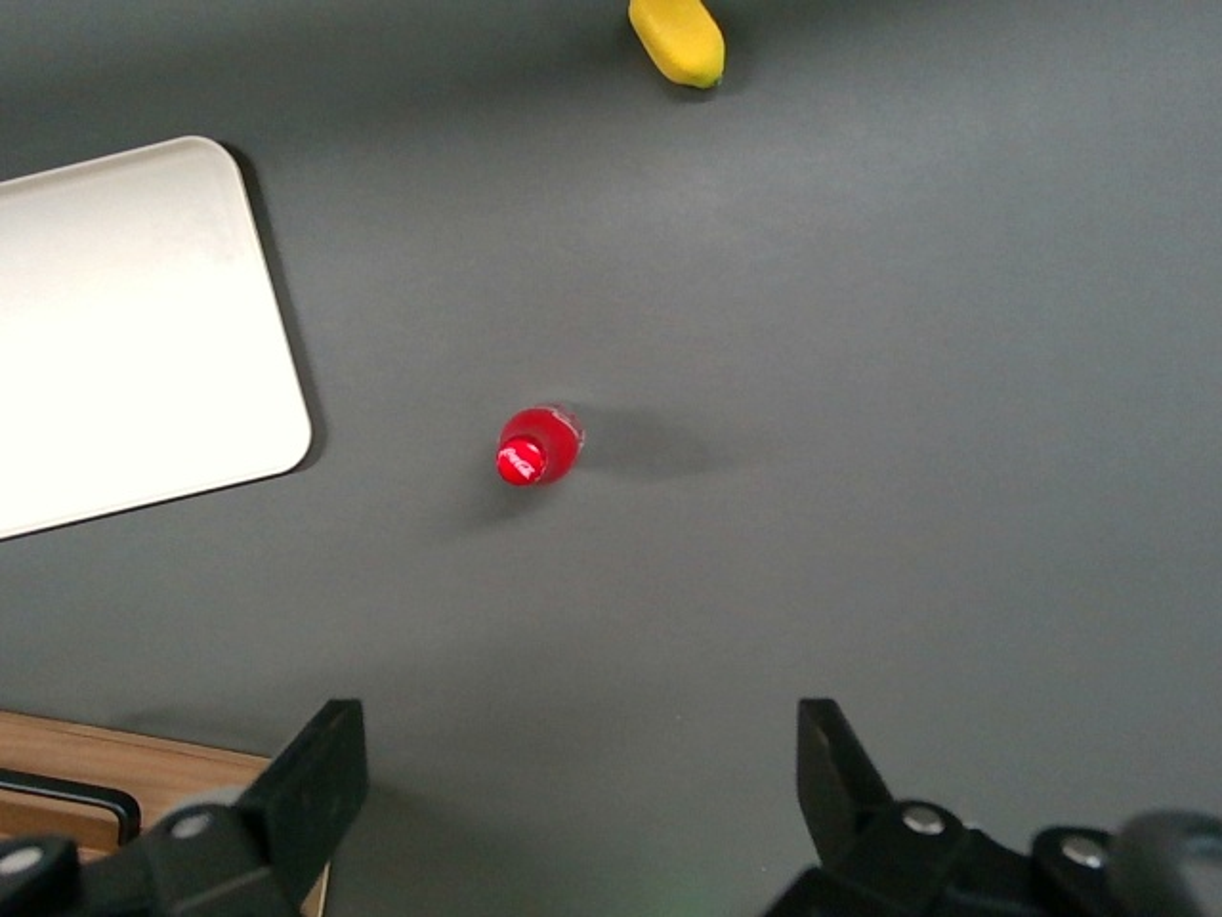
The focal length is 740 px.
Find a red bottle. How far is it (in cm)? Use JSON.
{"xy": [537, 449], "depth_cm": 46.9}
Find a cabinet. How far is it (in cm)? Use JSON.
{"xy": [182, 788], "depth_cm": 59.1}
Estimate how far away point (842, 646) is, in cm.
61.1
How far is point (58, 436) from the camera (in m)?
0.595
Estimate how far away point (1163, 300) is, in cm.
56.9
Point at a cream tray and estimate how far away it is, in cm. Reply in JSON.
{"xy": [134, 325], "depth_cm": 58.4}
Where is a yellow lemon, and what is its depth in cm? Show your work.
Pixel: (678, 39)
Endpoints: (642, 44), (724, 44)
Apparent span = 724 - 642 = 82 px
True span ≈ 5.9 cm
Distance from the camera = focal length * true span / apparent span = 740 * 5.9 / 82 = 53.2 cm
